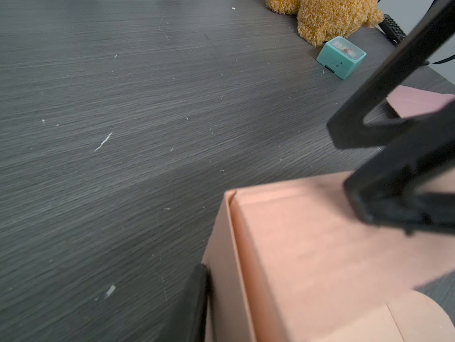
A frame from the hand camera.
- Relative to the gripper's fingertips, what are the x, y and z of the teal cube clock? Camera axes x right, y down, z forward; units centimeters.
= (18.8, -21.0, 23.9)
